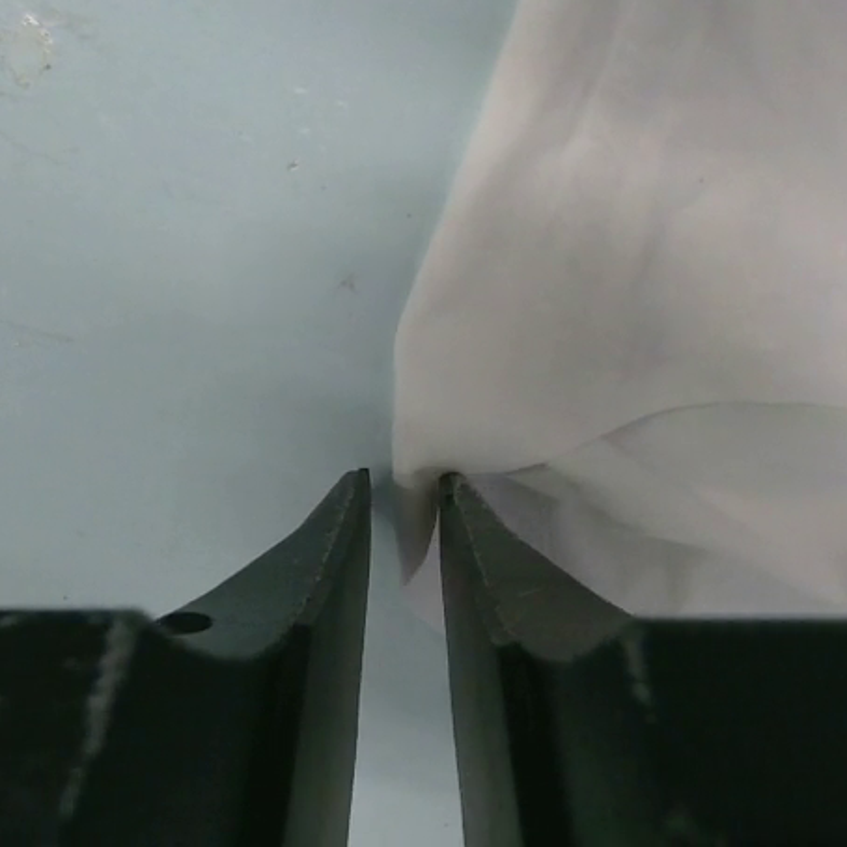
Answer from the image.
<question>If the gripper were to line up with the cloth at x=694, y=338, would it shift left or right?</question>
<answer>Right.</answer>
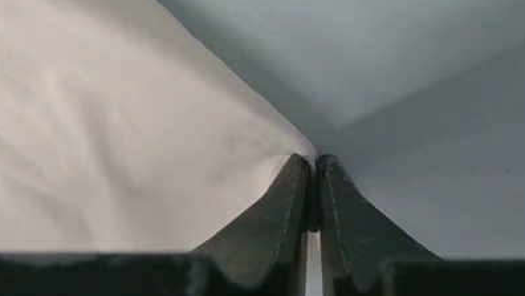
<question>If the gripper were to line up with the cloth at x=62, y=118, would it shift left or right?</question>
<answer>Left.</answer>
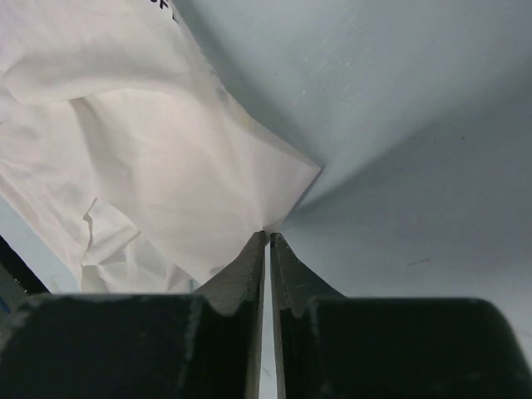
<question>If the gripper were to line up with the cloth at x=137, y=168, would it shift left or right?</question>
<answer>Left.</answer>
